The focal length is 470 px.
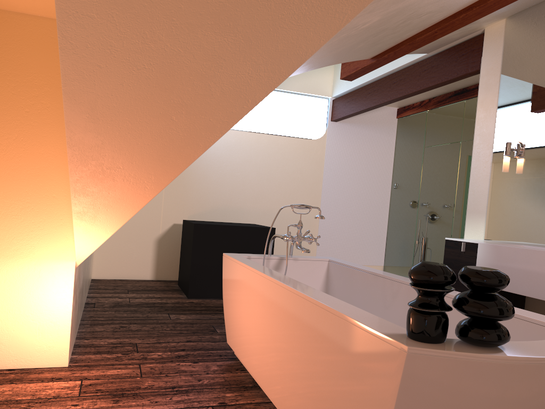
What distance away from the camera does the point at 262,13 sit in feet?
4.20

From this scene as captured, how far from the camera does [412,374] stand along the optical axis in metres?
1.20

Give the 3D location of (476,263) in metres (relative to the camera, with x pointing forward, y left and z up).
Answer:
(3.02, -1.31, -0.26)

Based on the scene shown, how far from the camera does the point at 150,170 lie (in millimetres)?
1890

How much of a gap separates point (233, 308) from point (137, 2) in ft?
6.41

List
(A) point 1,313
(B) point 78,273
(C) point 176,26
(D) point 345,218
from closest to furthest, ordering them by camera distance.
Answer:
(C) point 176,26, (A) point 1,313, (B) point 78,273, (D) point 345,218

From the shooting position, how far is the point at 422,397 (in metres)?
1.21

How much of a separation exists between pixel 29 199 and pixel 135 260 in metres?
3.19

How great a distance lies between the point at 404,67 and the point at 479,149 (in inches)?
63.8

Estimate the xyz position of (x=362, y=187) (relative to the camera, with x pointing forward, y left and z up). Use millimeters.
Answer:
(6566, -1256, 496)

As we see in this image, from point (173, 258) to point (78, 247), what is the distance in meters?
3.34

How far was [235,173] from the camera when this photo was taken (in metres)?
5.98

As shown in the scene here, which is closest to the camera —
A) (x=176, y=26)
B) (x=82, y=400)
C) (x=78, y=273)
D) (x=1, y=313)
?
(x=176, y=26)

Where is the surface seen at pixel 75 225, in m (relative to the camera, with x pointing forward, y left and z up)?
(2.25, 0.94, -0.01)

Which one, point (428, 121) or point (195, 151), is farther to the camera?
point (428, 121)

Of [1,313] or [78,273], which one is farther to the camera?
[78,273]

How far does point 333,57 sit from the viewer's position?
8.19ft

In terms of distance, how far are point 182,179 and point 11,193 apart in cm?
330

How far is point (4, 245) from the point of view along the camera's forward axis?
8.25 feet

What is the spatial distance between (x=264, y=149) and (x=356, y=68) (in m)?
2.68

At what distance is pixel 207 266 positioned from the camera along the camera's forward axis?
4810mm

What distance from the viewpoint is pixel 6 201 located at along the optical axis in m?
2.51

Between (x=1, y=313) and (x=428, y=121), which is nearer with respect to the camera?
(x=1, y=313)
